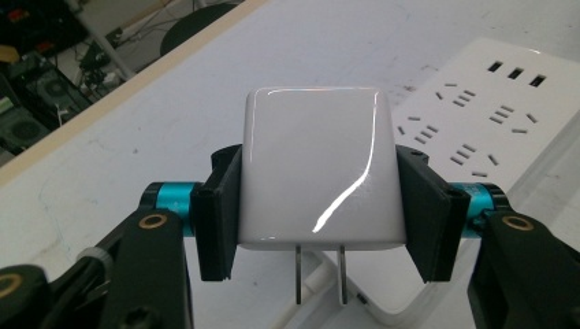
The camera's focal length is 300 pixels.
Comparing pixel (x=520, y=135) with the white charger near (x=318, y=167), the object at greater depth is pixel (x=520, y=135).
Along the camera's viewing axis, pixel (x=389, y=315) is 14.2 centimeters out.
In the real scene, pixel (x=538, y=259) and the white charger near (x=318, y=167) are separated by 5.8 centimeters, point to point.
Relative to the camera, pixel (x=147, y=224) sits at a depth of 7.0 centimeters.
